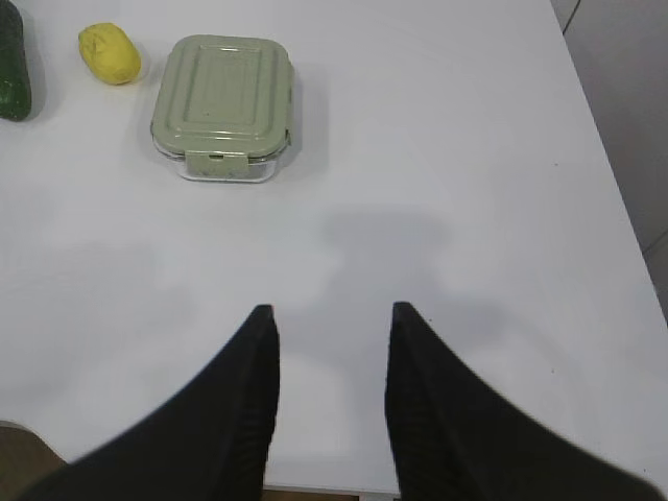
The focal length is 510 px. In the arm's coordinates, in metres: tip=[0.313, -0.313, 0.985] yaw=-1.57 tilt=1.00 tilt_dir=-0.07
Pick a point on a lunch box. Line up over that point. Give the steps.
Lunch box: at (223, 105)
Where the gripper would land: (288, 476)
Offset right in the image ≈ -0.061 m
Offset up in the image ≈ 0.258 m
Image right, in the arm's axes = (cos(yaw), sin(yaw)) = (cos(-1.57), sin(-1.57)) = (0.001, -1.000)
Image up, in the arm's axes = (-sin(yaw), cos(yaw)) = (1.000, 0.001)
Move = offset right · image right + offset up · image up = -0.061 · (0.001, -1.000) + 0.258 · (1.000, 0.001) = (0.258, 0.061) m
Goal = tip + move = (0.313, -0.313) + (0.258, 0.061) = (0.571, -0.252) m
Length of the move = √(0.258² + 0.061²) = 0.265 m
Lined up before moving (within 0.02 m)? 0.265 ≥ 0.02, so no
